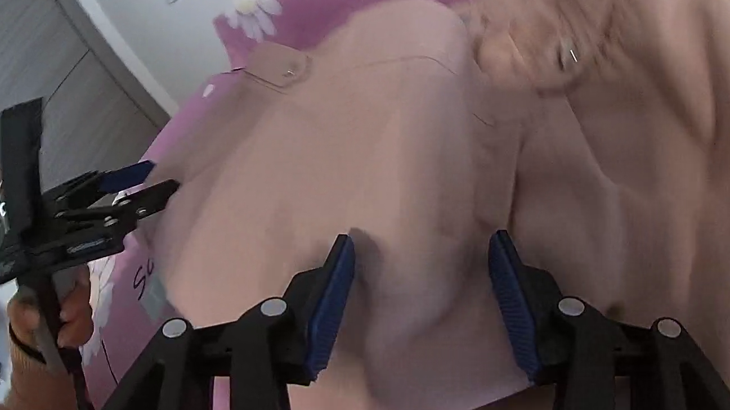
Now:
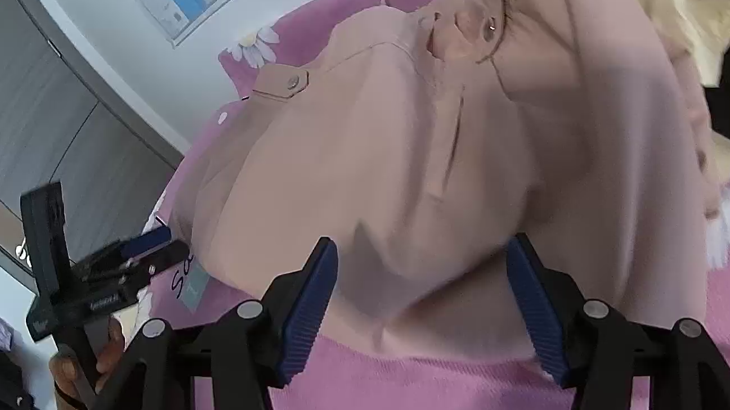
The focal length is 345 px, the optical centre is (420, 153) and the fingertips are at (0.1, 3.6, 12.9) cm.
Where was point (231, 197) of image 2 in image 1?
[206, 203]
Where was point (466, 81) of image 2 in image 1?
[521, 110]
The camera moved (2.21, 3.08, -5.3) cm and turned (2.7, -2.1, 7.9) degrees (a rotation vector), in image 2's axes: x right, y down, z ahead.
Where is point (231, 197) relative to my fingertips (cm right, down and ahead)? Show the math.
In image 1: (206, 203)
Lens distortion: too large to triangulate
Depth by eye ≈ 21.2 cm
Right of the camera ≈ -13.2 cm
Down from the camera ≈ 3.0 cm
From the fingertips = (right, down, depth) - fingertips = (-13.2, 3.0, 21.2) - (0.1, 3.6, 12.9) = (-13.3, -0.6, 8.3) cm
Would the fingertips close on that exact spot? no
